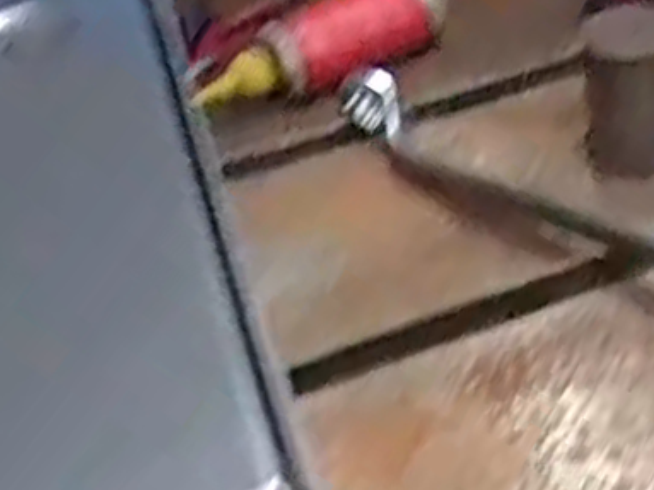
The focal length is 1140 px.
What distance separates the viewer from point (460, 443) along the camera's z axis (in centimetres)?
40.7

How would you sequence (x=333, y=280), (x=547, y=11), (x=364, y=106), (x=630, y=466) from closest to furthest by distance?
(x=630, y=466), (x=333, y=280), (x=364, y=106), (x=547, y=11)

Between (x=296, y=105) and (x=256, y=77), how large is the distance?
2.6 cm

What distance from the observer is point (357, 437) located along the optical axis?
420 millimetres

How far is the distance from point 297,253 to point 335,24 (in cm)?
13.7

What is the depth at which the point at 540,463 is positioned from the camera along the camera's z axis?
1.284 ft

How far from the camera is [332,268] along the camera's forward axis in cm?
50.0

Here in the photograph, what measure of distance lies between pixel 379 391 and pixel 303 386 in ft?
0.126

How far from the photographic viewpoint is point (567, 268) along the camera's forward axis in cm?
46.1

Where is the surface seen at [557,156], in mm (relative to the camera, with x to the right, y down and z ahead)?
(106, -42, 525)

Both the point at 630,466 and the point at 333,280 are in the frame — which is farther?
the point at 333,280

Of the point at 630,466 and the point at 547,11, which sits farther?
the point at 547,11

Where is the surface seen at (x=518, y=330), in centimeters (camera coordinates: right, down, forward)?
(7.4, 3.4, 44.4)

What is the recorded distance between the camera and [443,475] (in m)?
0.398

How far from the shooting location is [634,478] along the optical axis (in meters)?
0.377

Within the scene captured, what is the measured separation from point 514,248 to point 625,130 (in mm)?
80

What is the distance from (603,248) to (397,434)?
116 millimetres

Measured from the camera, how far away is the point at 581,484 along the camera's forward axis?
1.251 ft

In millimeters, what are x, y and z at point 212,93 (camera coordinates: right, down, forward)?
(-55, -77, 608)

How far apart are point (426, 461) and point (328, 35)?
25.5cm

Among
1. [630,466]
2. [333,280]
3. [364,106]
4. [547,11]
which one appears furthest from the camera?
[547,11]

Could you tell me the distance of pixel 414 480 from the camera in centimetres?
40.0

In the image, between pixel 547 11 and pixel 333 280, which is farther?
pixel 547 11
